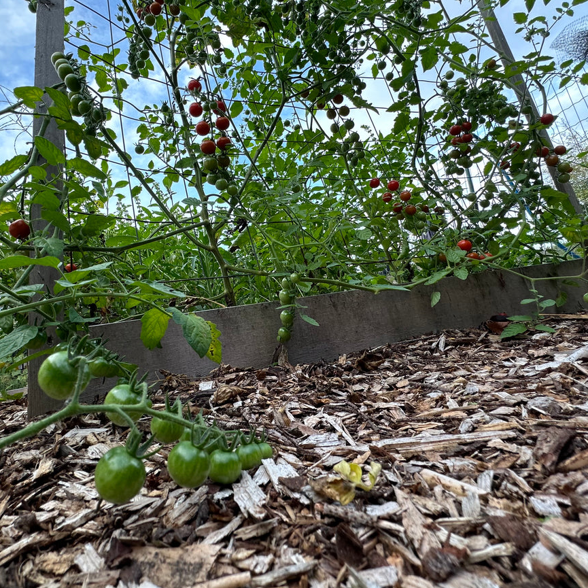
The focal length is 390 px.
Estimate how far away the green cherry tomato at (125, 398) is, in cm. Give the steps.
Endpoints: (123, 384), (123, 426)
Real size ≈ 2.7 cm
Size in the image = 426 − 384 = 42 px
Distance from the camera = focal length × real size / size in the image = 390 × 2.7 / 42 = 25.1 cm
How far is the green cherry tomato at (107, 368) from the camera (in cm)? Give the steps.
Endpoints: (88, 368), (120, 368)
Real size ≈ 2.4 cm
Size in the image = 120 − 88 = 32 px
Distance from the camera = focal length × real size / size in the image = 390 × 2.4 / 32 = 29.2 cm
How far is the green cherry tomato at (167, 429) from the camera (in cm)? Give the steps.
Endpoints: (150, 430), (184, 430)
Real size ≈ 2.3 cm
Size in the image = 184 − 150 = 34 px
Distance from the camera = focal length × real size / size in the image = 390 × 2.3 / 34 = 26.4 cm
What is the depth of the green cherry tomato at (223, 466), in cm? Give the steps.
Endpoints: (225, 450), (225, 484)
Real size ≈ 2.2 cm
Size in the image = 484 − 450 = 34 px
Distance from the camera = focal length × real size / size in the image = 390 × 2.2 / 34 = 25.2 cm
